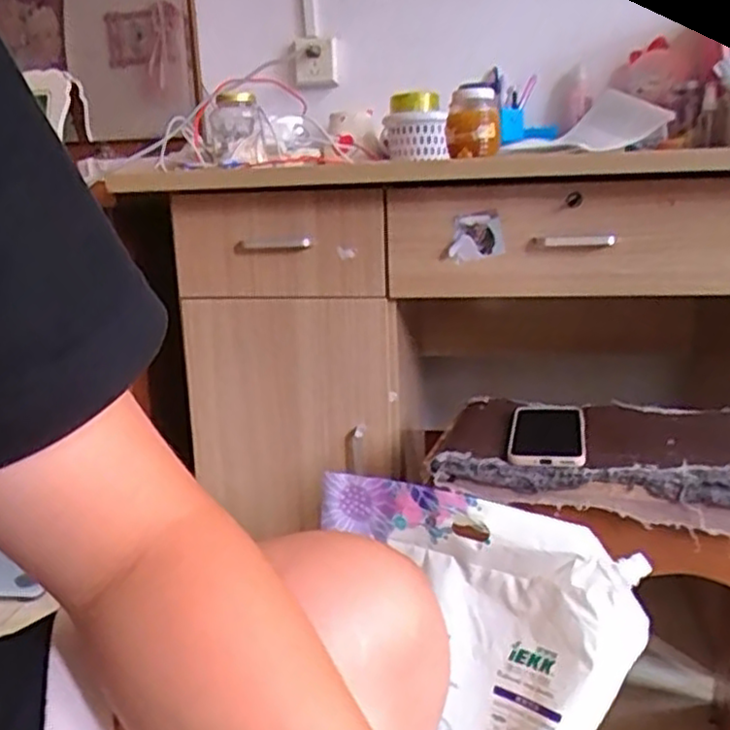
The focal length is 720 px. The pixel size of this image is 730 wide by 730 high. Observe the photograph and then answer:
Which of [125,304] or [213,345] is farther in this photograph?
[213,345]

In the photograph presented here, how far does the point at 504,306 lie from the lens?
1263 millimetres

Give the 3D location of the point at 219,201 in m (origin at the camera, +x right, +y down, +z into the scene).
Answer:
(-0.208, -0.235, 1.036)

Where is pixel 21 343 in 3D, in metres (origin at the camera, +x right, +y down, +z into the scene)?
(-0.112, -0.007, 0.236)

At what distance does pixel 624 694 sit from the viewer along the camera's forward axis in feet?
3.389

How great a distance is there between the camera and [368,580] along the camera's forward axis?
367mm

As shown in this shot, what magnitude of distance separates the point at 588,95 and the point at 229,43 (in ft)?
2.327

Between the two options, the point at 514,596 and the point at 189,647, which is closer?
the point at 189,647

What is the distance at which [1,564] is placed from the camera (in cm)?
138.3

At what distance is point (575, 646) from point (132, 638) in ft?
1.580

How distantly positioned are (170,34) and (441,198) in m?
0.837

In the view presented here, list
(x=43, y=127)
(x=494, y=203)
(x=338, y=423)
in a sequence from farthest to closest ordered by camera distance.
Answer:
(x=338, y=423)
(x=494, y=203)
(x=43, y=127)

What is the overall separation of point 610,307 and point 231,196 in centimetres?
55.5

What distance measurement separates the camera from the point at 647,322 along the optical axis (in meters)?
1.031

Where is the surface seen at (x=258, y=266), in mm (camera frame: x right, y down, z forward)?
(-148, -138, 1006)

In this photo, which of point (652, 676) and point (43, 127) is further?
point (652, 676)

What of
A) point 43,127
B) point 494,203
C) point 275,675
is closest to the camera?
point 43,127

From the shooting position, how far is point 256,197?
100.8 centimetres

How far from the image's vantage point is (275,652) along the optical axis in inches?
11.08

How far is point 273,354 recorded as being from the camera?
1.032 metres

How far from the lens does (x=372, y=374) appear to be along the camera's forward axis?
1011 millimetres

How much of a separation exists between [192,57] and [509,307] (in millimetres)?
817

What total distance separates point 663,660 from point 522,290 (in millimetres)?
620
